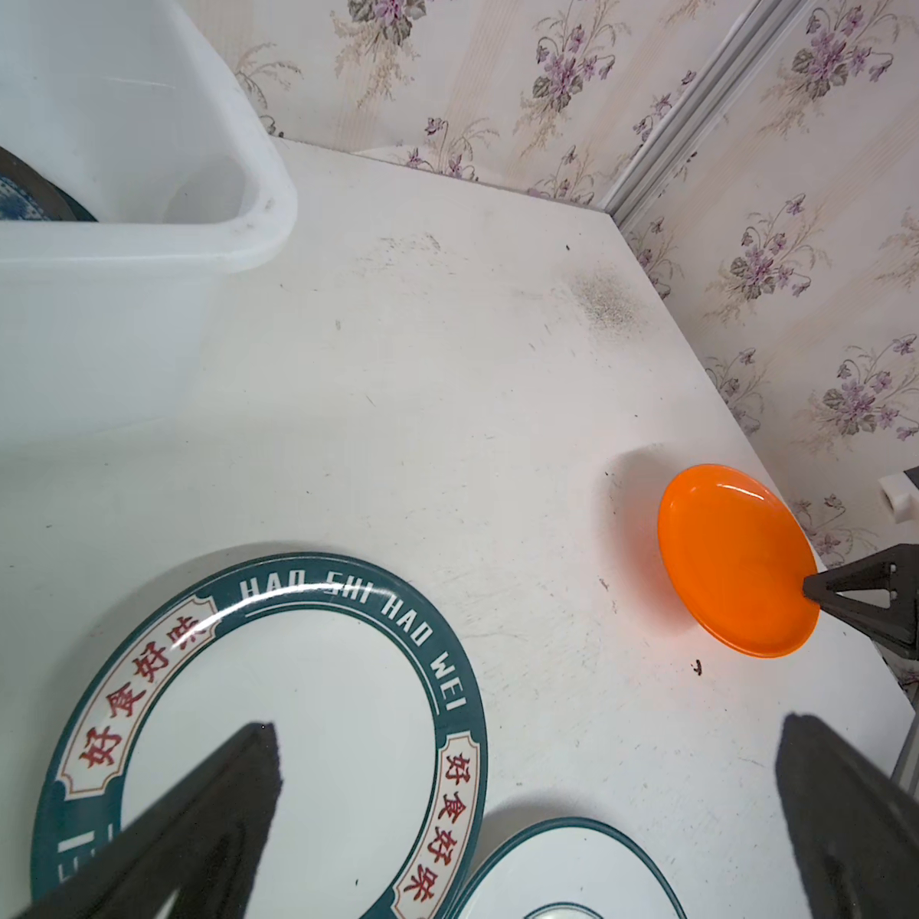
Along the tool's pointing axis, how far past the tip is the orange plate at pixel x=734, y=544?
around 30.0 centimetres

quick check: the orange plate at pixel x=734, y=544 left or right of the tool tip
right

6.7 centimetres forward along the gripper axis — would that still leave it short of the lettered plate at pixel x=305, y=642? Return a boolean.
true

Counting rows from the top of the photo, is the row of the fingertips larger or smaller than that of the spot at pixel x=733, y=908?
smaller

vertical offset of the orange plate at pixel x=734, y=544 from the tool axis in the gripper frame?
17.7 centimetres down

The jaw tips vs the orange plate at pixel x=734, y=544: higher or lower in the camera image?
lower

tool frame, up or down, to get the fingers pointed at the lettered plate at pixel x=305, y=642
down

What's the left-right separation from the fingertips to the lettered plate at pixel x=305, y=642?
11.5 centimetres to the left

